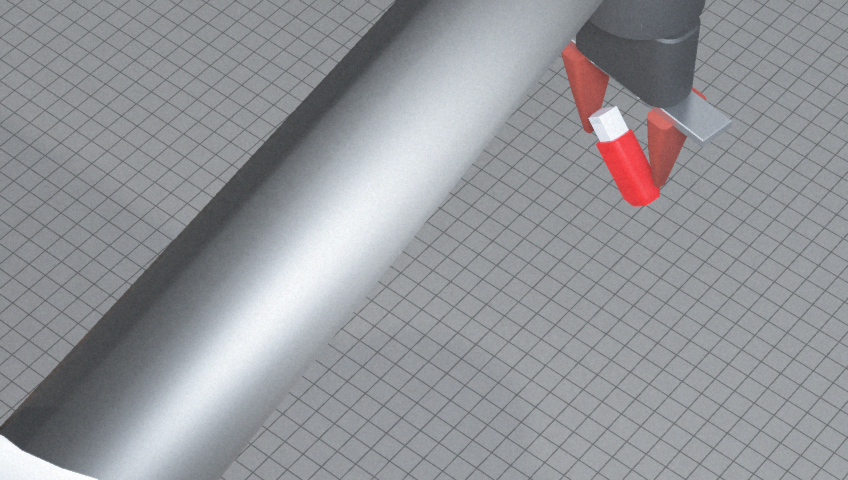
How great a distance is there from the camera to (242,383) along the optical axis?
0.791m

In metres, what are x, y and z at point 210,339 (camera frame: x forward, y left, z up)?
(0.788, 0.070, -0.033)

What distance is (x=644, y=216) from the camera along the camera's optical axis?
241.0cm

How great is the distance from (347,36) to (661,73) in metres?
1.377

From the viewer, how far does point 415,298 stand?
7.684ft

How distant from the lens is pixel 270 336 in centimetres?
80.6

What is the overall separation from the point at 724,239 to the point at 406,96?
1527 mm

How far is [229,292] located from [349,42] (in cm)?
177.7

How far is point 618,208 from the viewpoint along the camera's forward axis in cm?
241.7

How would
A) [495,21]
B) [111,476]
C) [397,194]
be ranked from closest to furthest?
[111,476] → [397,194] → [495,21]

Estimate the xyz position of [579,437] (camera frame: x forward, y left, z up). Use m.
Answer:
(2.237, -0.145, -0.185)

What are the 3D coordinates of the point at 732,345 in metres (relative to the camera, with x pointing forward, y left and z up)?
(2.306, -0.297, -0.102)

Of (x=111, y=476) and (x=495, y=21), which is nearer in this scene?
(x=111, y=476)

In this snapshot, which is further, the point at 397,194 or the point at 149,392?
the point at 397,194

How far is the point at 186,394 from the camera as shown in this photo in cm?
77.1

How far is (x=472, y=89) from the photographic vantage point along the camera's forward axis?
0.920m

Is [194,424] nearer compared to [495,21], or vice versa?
[194,424]

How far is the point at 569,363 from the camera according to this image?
2.292 m

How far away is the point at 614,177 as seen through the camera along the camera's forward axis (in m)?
1.315

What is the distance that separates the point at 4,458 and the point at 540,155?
5.780ft

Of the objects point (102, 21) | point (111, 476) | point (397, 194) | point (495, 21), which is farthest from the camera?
point (102, 21)

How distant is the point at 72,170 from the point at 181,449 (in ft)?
5.618

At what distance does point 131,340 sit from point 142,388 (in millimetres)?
22
